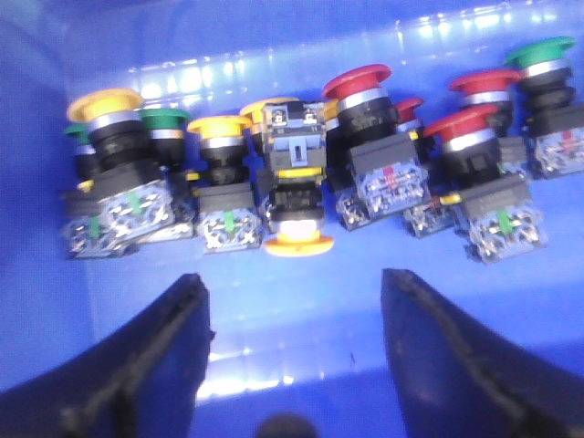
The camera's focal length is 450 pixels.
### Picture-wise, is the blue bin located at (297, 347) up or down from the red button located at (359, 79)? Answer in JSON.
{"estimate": "down"}

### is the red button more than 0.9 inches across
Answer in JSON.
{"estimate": false}

